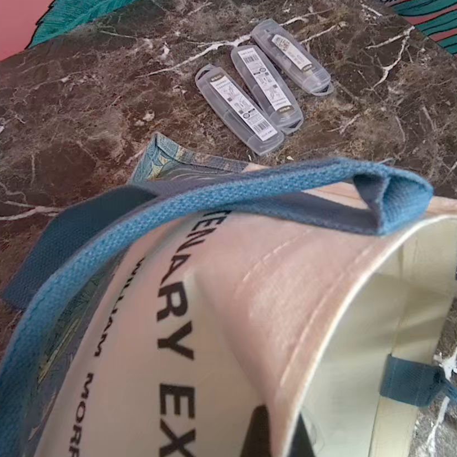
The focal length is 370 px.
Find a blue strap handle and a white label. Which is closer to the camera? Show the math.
Blue strap handle: pixel (265, 191), depth ≈ 11.8 cm
White label: pixel (232, 94), depth ≈ 47.5 cm
Depths: 11.8 < 47.5
Answer: blue strap handle
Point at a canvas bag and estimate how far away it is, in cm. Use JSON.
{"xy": [224, 293], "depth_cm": 10.2}
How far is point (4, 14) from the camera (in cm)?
44.1
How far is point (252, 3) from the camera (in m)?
0.59
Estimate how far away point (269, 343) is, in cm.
8.8
